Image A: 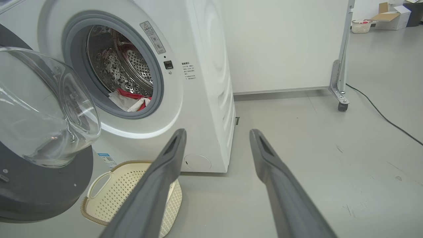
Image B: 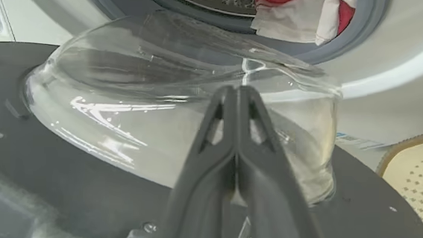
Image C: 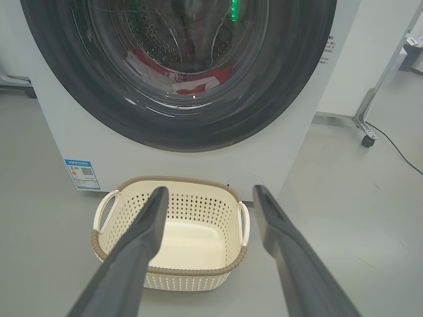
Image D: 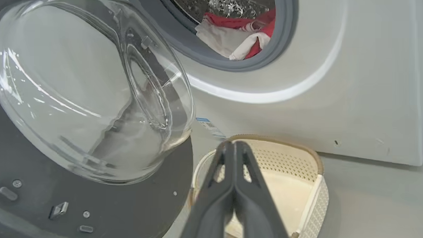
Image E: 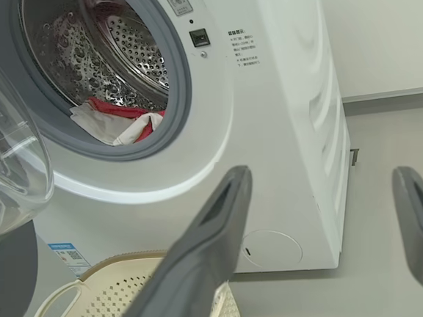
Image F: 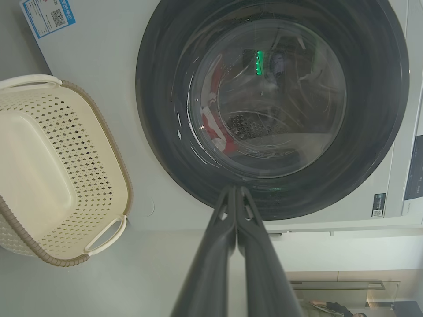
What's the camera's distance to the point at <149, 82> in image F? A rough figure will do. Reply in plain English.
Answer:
The depth of the point at <149, 82> in image F is 16 inches.
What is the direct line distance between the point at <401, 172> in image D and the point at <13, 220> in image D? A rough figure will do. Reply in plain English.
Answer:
From the point at <401, 172> in image D to the point at <13, 220> in image D it is 25 inches.
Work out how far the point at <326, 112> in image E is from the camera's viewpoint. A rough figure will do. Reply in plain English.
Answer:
As far as I can tell, the point at <326, 112> in image E is 27 inches from the camera.
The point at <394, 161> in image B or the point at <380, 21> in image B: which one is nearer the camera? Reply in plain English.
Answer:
In the comparison between the point at <394, 161> in image B and the point at <380, 21> in image B, the closer to the camera is the point at <380, 21> in image B.
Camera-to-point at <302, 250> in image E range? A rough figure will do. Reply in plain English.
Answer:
From the lens, the point at <302, 250> in image E is about 24 inches away.
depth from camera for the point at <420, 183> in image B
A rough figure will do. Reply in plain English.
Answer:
The camera depth at the point at <420, 183> in image B is 20 inches.
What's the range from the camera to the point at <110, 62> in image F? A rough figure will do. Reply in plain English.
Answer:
In camera coordinates, the point at <110, 62> in image F has a depth of 17 inches.
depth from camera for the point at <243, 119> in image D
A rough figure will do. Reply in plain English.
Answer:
The point at <243, 119> in image D is at a depth of 25 inches.
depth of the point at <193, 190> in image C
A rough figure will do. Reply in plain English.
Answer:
Along the camera's viewing axis, the point at <193, 190> in image C is 20 inches out.
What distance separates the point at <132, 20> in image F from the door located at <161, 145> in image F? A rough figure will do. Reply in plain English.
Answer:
The distance from the point at <132, 20> in image F to the door located at <161, 145> in image F is 9 inches.
